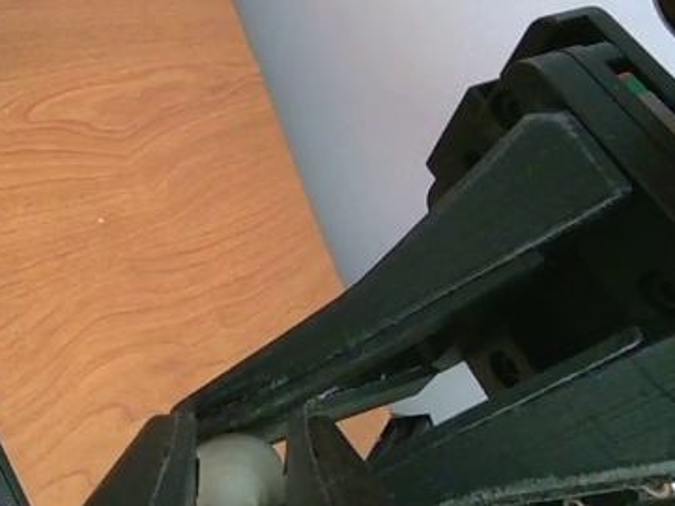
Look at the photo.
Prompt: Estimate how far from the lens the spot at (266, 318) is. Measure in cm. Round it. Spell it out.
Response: fifty-two centimetres

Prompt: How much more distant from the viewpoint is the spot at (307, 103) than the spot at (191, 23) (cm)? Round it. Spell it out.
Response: sixteen centimetres

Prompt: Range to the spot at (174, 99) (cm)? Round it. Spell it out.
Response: forty-nine centimetres

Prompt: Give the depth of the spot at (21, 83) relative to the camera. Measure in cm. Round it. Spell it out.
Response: thirty-six centimetres

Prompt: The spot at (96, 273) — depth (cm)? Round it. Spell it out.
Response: thirty-eight centimetres

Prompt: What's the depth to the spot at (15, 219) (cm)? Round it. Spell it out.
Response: thirty-four centimetres

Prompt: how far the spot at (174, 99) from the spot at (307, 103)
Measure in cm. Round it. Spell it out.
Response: twenty-two centimetres

